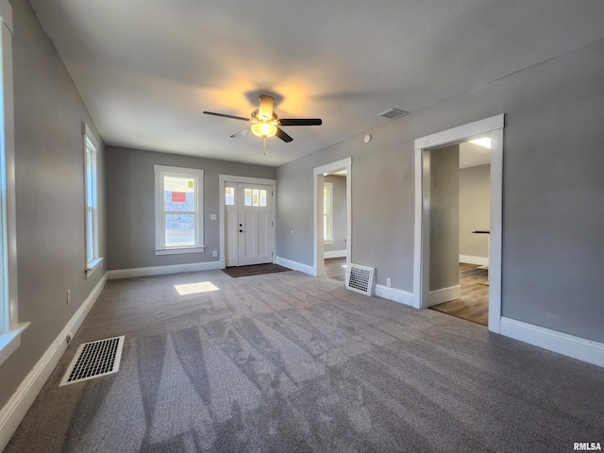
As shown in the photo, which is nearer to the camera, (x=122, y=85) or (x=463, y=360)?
(x=463, y=360)

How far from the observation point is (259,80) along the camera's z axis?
2.63 metres

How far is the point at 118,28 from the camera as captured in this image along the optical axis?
6.43ft

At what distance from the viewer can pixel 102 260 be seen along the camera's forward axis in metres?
4.30

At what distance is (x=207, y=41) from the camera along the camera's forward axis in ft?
6.81

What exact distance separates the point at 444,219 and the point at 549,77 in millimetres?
1883

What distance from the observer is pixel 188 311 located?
3260 mm

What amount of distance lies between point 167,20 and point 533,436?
3456mm

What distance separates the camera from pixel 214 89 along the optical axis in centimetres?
280

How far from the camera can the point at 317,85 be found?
2.74m

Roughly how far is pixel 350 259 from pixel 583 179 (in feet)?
9.45

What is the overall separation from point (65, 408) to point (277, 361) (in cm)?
135

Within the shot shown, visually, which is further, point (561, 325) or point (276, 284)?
point (276, 284)

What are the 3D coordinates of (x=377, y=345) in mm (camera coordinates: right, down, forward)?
(690, 1098, 2377)

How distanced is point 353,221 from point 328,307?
62.9 inches

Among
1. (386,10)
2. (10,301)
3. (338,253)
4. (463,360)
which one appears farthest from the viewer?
(338,253)

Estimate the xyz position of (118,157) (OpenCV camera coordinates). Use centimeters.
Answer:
(-365, -138, 513)

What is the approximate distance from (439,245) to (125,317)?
419cm

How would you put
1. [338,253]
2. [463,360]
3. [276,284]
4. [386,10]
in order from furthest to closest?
1. [338,253]
2. [276,284]
3. [463,360]
4. [386,10]

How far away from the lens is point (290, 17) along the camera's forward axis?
1847 mm

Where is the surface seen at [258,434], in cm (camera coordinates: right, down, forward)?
(-23, 111, 138)

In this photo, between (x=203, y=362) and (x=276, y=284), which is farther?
(x=276, y=284)

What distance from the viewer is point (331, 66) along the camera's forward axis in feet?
7.91
